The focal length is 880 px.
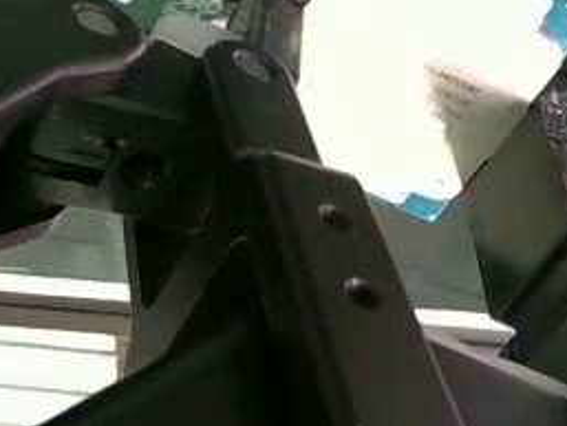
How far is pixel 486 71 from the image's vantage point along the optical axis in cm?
14.4

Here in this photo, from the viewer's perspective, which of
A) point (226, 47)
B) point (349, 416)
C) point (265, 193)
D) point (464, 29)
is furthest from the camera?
point (464, 29)

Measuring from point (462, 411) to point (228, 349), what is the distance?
2.2 cm

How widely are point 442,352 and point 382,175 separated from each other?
0.241 feet

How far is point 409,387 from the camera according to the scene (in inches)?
2.88

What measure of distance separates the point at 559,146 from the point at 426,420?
0.08 meters

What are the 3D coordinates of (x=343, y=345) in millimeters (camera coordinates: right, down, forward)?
(5, 11, 74)

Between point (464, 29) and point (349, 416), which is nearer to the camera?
point (349, 416)

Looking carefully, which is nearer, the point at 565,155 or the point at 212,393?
the point at 212,393

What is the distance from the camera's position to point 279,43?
0.421 ft

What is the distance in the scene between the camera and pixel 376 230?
89 millimetres

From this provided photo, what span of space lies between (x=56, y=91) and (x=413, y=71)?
6.8 centimetres

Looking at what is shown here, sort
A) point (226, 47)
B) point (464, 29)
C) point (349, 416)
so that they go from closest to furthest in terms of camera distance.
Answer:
1. point (349, 416)
2. point (226, 47)
3. point (464, 29)

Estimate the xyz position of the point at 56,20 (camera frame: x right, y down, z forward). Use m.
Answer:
(-0.027, -0.023, 0.103)

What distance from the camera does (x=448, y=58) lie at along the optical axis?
143 millimetres

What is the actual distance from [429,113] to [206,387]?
89 mm

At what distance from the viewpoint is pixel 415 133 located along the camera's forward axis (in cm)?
15.3

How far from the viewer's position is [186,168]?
110 millimetres

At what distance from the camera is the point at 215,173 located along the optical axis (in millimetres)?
105

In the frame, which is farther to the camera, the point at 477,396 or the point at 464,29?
the point at 464,29

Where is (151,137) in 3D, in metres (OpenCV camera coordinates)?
(-0.016, -0.009, 0.107)

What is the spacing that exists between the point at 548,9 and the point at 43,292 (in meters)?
0.15

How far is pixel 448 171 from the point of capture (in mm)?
156
